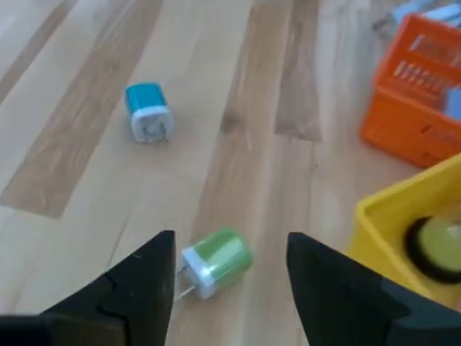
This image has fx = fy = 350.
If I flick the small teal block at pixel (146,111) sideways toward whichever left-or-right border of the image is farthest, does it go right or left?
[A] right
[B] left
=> [A] right
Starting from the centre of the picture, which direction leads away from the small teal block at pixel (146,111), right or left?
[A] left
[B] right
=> [B] right
